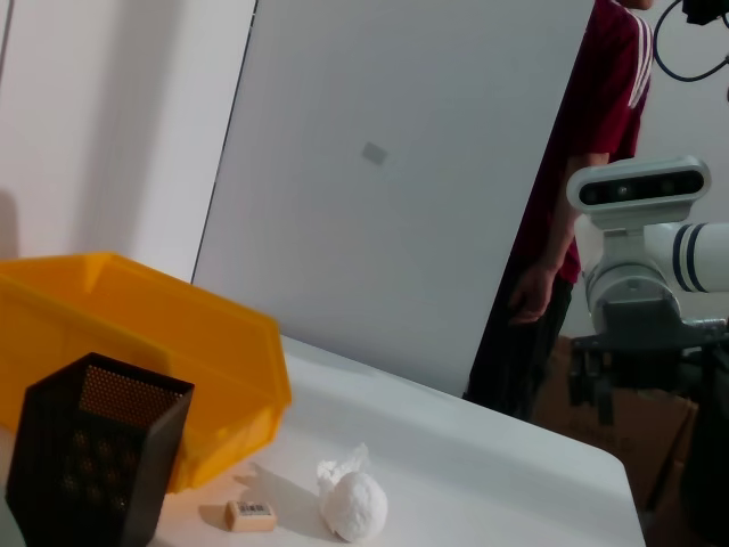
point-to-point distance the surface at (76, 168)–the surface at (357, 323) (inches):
16.3
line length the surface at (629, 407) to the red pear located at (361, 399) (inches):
red pear not visible
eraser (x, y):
(251, 515)
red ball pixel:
not in the image
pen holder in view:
yes
